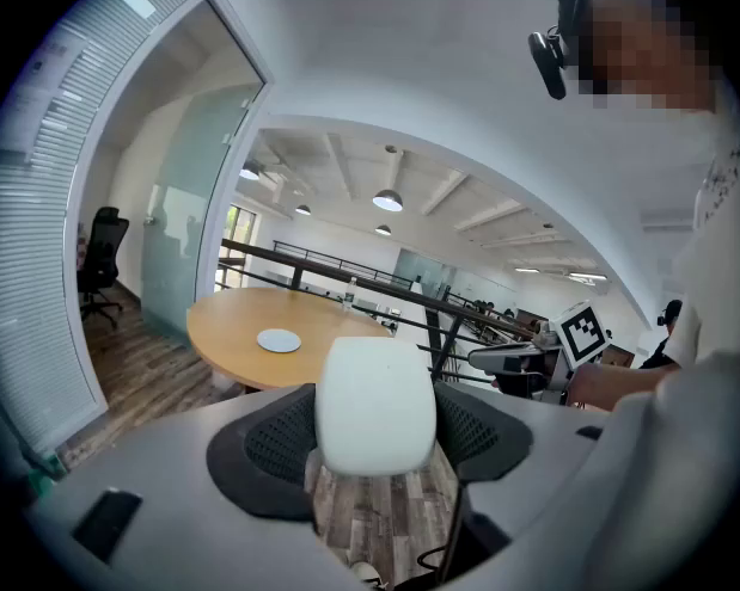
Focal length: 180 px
Operator: Is point (317, 140) more remote from the camera than point (538, 270)?
a: No b: Yes
Robot: a
Operator: Estimate the camera's range to point (336, 247).
a: 7.6 ft b: 38.5 ft c: 13.0 ft d: 22.4 ft
Robot: d
Operator: which is nearer, point (337, 209) or point (386, 140)
a: point (386, 140) b: point (337, 209)
Robot: a
Operator: Between point (538, 270) and point (317, 140), how far is it?
a: 36.9 ft b: 78.4 ft c: 53.8 ft d: 25.3 ft
Robot: d
Operator: Camera distance of point (424, 130)?
a: 12.8 ft b: 8.3 ft c: 5.4 ft d: 3.5 ft
Robot: d
